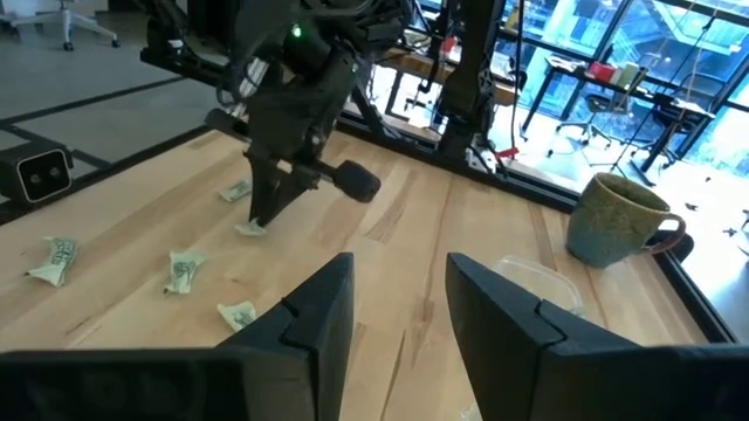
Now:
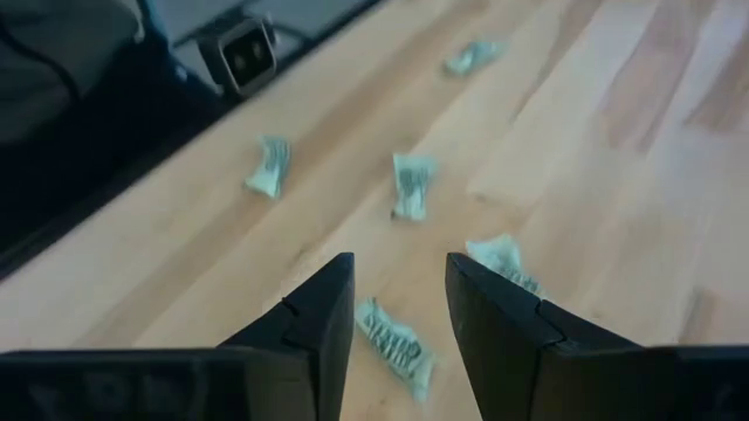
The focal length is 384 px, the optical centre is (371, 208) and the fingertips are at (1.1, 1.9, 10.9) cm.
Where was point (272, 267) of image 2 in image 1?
[49, 336]
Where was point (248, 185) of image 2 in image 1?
[32, 275]
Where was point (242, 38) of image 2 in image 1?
[41, 158]
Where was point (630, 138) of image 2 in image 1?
[333, 243]
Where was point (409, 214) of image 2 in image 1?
[177, 290]
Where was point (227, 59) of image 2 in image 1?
[22, 174]
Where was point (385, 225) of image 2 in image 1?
[158, 300]
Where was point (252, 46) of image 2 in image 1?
[51, 168]
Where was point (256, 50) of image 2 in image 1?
[54, 173]
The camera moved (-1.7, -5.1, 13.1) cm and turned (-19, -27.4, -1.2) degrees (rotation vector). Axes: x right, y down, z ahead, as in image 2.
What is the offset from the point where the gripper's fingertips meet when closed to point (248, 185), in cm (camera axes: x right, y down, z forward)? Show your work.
Match in image 1: (32, 275)
Lens distortion: small
Corrected for the turn = (32, 275) rotated by (19, 27.4, 1.2) degrees = (276, 140)
Disparity in y = 140 - 185 = -45 px
Pixels from centre = 140 - 208 = -68 px
Depth = (focal length · move down - pixels from centre · move ahead) / disparity = (384 · (-5.1) - (-68) · 13.1) / (-45) = (-1958.4 - (-890.8)) / (-45) = -1067.6 / (-45) = 23.7 cm
Right of the camera = (x - centre x) · depth / focal length = (248 - 371) · 23.7 / 384 = -7.6 cm
Down from the camera = (y - centre y) · depth / focal length = (185 - 208) · 23.7 / 384 = -1.4 cm
From the fingertips = (right, down, depth) - fingertips = (-7.6, -1.4, 23.7) - (1.1, 1.9, 10.9) = (-8.7, -3.3, 12.8) cm
Between the fingers? no
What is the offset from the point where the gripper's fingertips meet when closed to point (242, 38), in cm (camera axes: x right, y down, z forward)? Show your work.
Match in image 1: (41, 158)
Lens distortion: small, but there's too little parallax to triangulate reliably
Estimated depth ≈ 28.1 cm
Right of the camera ≈ -9.5 cm
Down from the camera ≈ -12.6 cm
From the fingertips = (right, down, depth) - fingertips = (-9.5, -12.6, 28.1) - (1.1, 1.9, 10.9) = (-10.6, -14.5, 17.2) cm
Between the fingers? no
